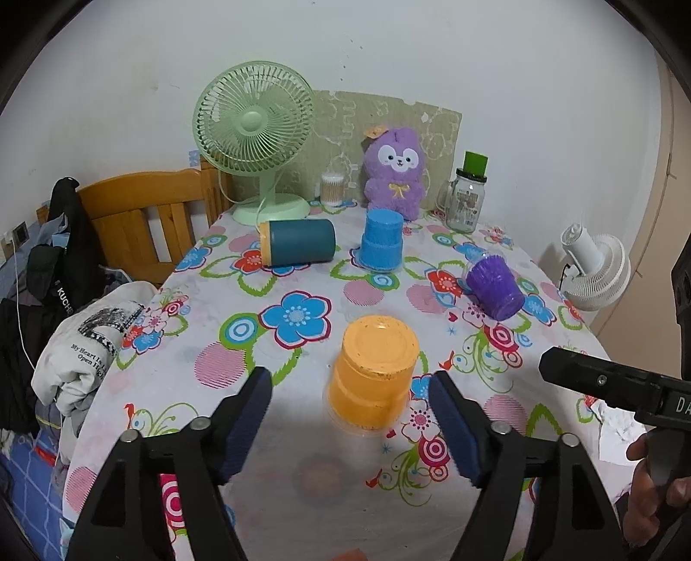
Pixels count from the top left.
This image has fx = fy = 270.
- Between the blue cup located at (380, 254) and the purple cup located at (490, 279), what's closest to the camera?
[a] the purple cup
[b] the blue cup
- [a]
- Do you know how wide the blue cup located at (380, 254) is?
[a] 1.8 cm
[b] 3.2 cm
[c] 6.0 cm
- [c]
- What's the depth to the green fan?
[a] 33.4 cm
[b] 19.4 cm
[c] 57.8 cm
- [a]
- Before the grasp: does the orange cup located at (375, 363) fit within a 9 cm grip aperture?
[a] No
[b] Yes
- [b]
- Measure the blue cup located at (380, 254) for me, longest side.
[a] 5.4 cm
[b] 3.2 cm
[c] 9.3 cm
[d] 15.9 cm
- [c]
